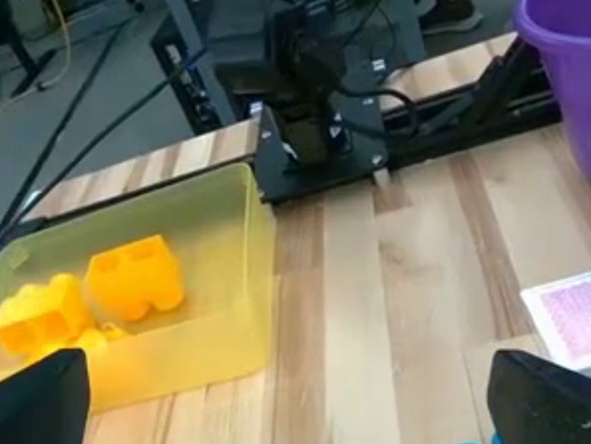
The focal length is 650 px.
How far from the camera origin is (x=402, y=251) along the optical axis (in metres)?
0.494

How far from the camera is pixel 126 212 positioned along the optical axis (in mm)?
581

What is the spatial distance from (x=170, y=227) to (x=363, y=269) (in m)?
0.197

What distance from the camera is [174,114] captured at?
296.7cm

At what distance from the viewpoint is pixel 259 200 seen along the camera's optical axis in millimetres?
544

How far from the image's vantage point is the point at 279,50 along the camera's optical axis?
503 millimetres

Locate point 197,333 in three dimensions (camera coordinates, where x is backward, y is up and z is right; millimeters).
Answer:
(-415, -73, -64)

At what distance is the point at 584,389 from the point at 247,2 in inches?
17.81

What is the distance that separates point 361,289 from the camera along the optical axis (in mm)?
475

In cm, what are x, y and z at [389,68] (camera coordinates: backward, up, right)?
(-72.0, 16.4, 9.8)

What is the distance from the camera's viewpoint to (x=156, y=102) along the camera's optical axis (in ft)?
10.395

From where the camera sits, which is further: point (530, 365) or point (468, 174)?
point (468, 174)

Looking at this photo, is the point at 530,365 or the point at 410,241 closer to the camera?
the point at 530,365

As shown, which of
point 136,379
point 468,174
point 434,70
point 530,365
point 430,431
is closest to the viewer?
point 530,365

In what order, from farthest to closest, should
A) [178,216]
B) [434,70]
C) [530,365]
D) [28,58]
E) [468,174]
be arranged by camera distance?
[28,58], [434,70], [178,216], [468,174], [530,365]

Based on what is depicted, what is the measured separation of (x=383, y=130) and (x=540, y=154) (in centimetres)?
13.0

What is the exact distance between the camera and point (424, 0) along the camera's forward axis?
2.600 meters

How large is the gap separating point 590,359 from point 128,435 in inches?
11.71

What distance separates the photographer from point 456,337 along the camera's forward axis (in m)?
0.411

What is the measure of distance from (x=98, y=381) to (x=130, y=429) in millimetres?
41

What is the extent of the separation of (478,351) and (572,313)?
57 mm

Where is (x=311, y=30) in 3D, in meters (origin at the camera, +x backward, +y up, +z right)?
(-0.527, 0.151, 0.011)

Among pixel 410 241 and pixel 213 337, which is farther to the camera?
pixel 410 241
